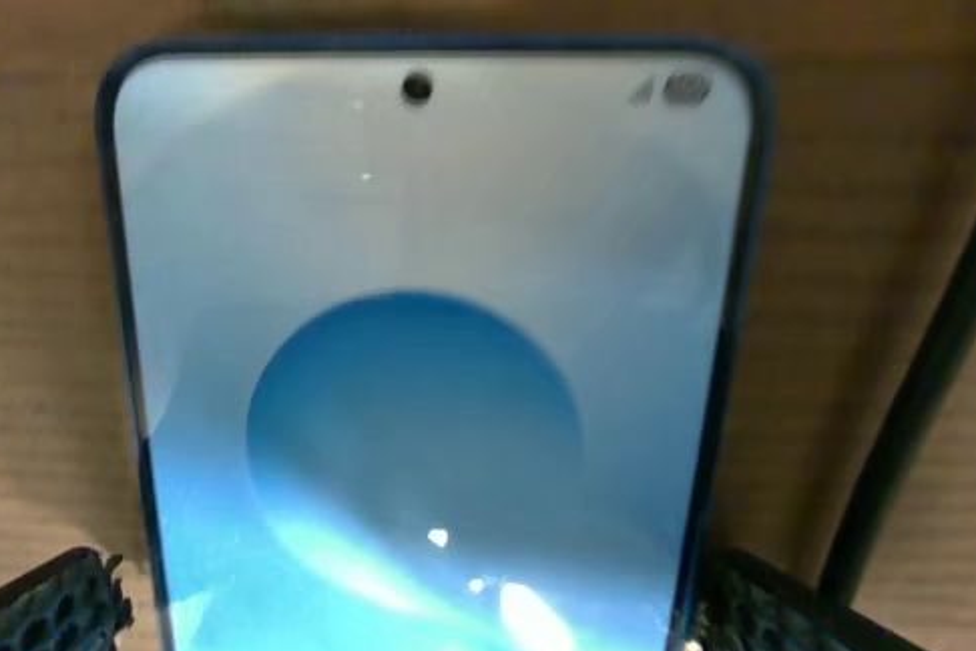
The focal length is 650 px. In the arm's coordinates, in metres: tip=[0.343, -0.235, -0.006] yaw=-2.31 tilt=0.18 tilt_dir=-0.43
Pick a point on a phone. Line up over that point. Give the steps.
Phone: pixel (432, 215)
Spot straight below the gripper: (394, 589)
Gap right in the image: about 0.004 m
Gap up in the image: about 0.054 m
Image right, in the arm's axes = (cos(yaw), sin(yaw)) = (cos(-2.31), sin(-2.31)) = (-0.674, -0.739)
Image up, in the arm's axes = (-sin(yaw), cos(yaw)) = (0.739, -0.674)
Move = gap right * image right + gap up * image up = 0.004 * (-0.674, -0.739) + 0.054 * (0.739, -0.674) = (0.037, -0.039) m
New position = tip + move = (0.343, -0.235) + (0.037, -0.039) = (0.380, -0.274) m
Distance to move = sqrt(0.037^2 + (-0.039)^2) = 0.054 m
Lined up before moving (within 0.02 m)? 0.054 >= 0.02, so no
